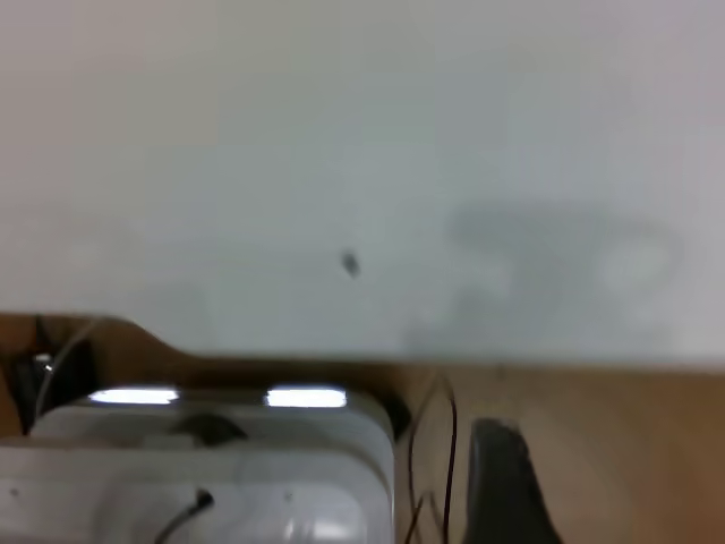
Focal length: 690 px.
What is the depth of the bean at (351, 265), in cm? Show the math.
Physical size ≈ 1.8 cm
Edge pixels: (344, 250), (356, 276)
Size in pixels = √((356 - 344)² + (276 - 250)²) = 29 px
Distance = focal length · physical size / size in pixels = 690 · 1.8 / 29 = 42.8 cm
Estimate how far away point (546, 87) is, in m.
0.421
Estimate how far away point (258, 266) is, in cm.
44.2
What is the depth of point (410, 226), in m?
0.434
